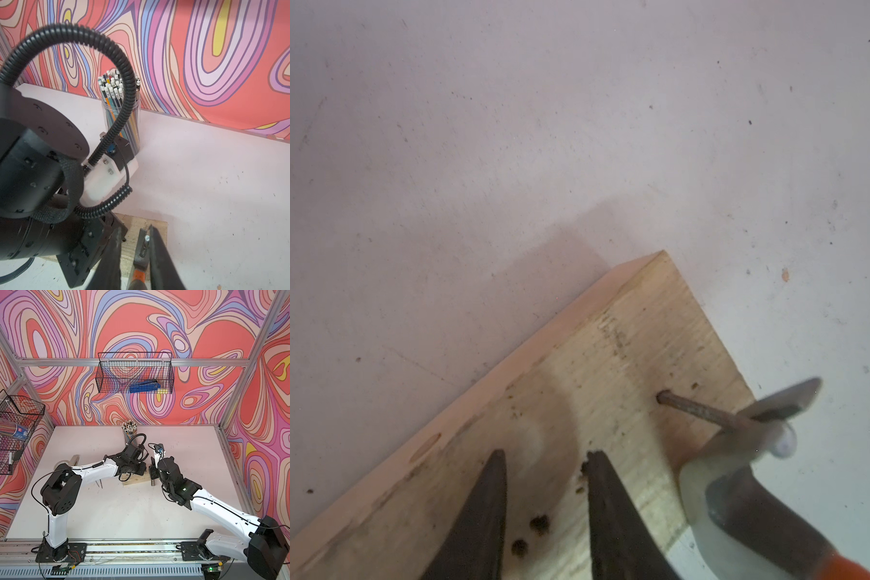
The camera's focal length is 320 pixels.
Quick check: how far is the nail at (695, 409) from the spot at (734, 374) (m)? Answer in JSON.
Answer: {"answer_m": 0.029}
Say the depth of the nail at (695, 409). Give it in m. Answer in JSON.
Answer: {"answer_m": 0.111}
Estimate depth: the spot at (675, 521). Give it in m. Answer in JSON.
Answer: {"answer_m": 0.117}
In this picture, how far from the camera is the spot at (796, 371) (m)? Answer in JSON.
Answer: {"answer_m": 0.191}
